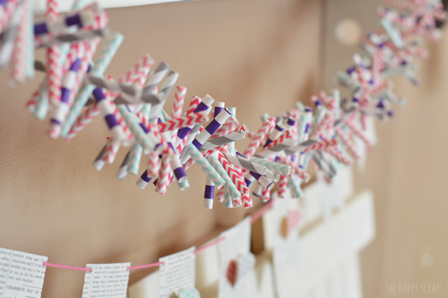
* **the teal chevron paper straw located at column 94, row 72 length:** 6.9 centimeters
* **the red chevron paper straw located at column 183, row 122 width across:** 0.7 centimeters
* **the gray striped paper straw located at column 72, row 38 physical width:** 0.5 centimeters
